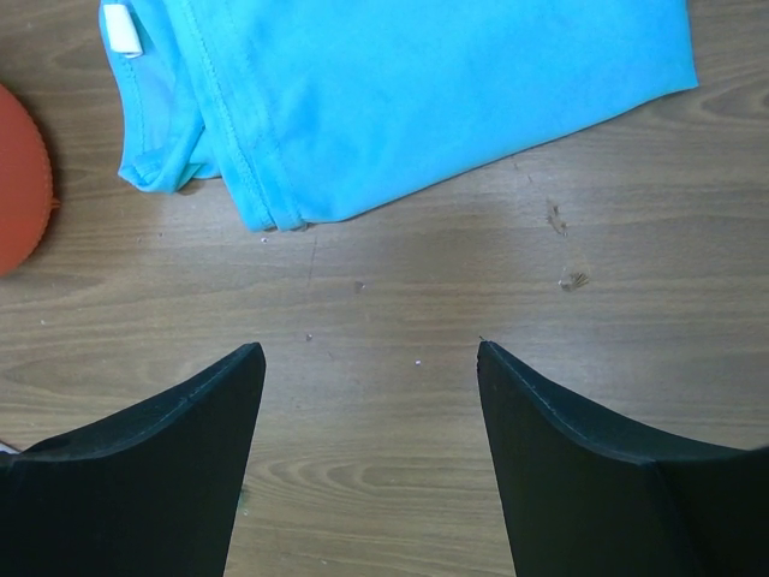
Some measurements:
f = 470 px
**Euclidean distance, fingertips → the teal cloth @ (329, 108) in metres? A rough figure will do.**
roughly 0.17 m

